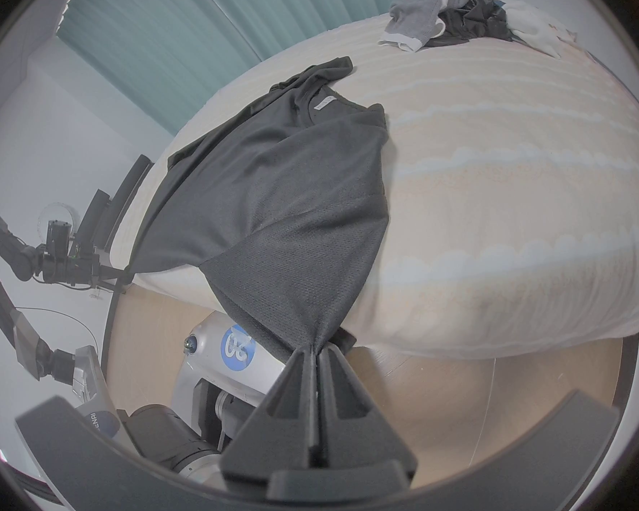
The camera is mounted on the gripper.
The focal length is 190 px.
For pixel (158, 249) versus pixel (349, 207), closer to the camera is pixel (349, 207).
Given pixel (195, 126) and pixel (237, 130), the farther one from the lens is pixel (195, 126).
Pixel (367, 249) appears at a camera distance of 11 centimeters.
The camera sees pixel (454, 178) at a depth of 11 centimeters.
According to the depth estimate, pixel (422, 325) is 11 centimeters from the camera.
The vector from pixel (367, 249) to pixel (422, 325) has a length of 6 centimeters.
